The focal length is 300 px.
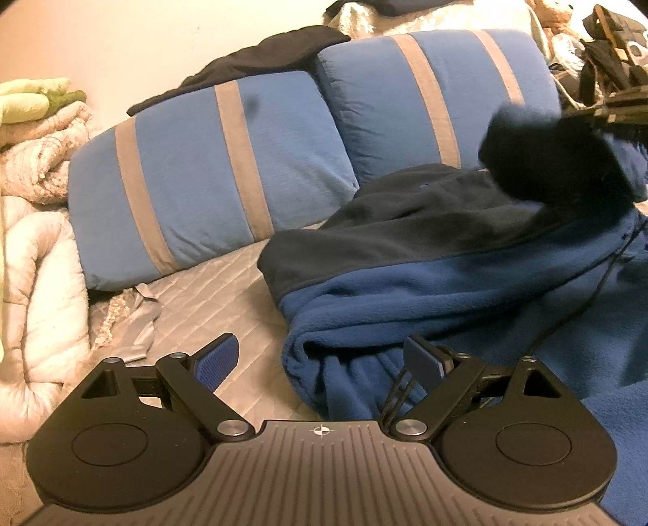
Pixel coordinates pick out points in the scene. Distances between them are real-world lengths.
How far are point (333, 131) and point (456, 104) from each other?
252mm

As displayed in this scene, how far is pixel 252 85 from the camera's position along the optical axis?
469mm

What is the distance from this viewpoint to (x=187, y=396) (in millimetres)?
70

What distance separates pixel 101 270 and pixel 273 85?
0.47 metres

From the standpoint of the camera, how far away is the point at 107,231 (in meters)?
0.45

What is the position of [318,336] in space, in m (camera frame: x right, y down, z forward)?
(-0.002, 0.053, 0.234)

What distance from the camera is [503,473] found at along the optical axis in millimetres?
41

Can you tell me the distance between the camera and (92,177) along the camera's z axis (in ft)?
1.40

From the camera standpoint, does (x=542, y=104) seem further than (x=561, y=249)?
Yes

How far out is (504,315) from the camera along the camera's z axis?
0.24m

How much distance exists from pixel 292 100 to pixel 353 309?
42.6cm

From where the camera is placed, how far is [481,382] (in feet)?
0.27

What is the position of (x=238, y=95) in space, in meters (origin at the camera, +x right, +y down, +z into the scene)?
(-0.149, -0.314, 0.463)

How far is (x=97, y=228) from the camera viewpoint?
0.44m

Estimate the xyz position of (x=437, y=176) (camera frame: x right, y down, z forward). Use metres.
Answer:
(0.190, -0.152, 0.447)

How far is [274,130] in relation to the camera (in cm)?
48.0

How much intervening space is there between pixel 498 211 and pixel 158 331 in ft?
1.68

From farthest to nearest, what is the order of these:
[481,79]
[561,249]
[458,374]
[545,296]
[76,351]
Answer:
[481,79] → [76,351] → [561,249] → [545,296] → [458,374]

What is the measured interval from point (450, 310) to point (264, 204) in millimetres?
372

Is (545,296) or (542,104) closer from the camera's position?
(545,296)

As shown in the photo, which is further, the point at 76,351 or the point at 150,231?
the point at 150,231

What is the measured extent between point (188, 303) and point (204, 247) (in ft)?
0.38

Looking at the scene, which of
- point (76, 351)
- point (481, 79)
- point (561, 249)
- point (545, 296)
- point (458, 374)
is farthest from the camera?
point (481, 79)
